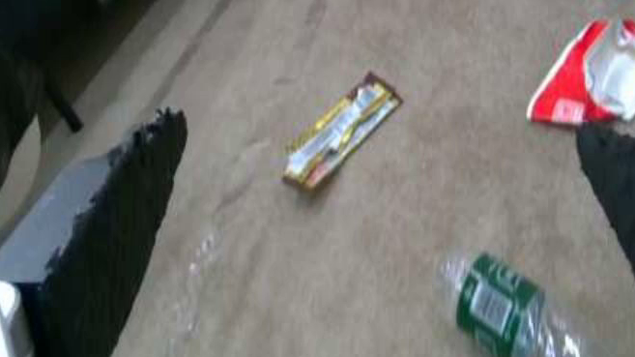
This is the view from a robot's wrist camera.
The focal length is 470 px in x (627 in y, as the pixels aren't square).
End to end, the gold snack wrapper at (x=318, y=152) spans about 20.0 cm.
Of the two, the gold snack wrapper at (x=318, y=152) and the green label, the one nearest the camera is the green label.
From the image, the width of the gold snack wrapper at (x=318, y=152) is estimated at 6.6 cm.
